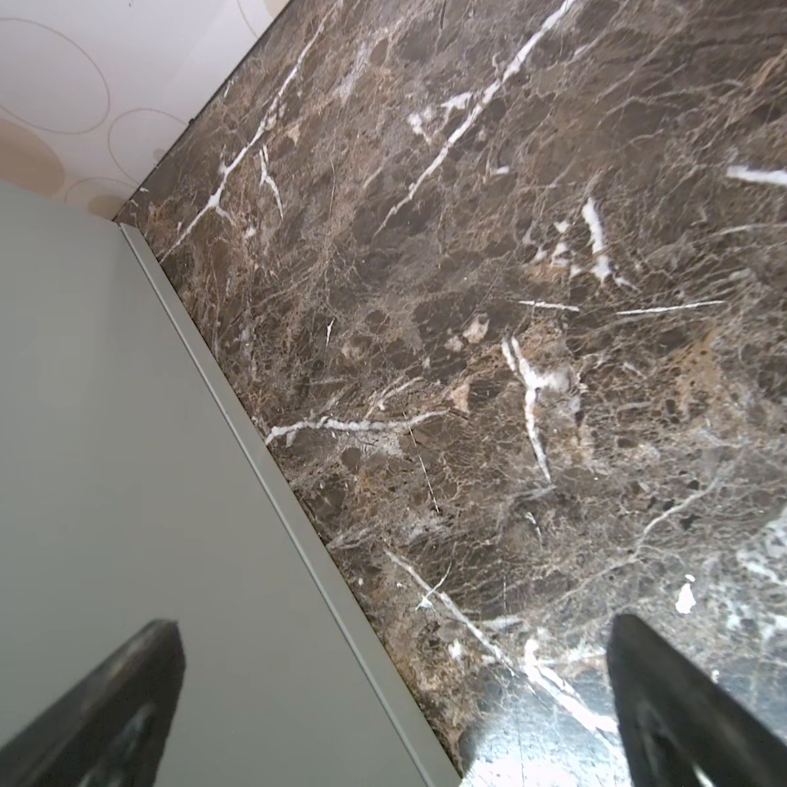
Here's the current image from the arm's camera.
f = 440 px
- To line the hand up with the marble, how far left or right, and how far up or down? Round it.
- 10 centimeters right; 4 centimeters up
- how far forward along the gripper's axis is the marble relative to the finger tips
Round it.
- 15 centimeters
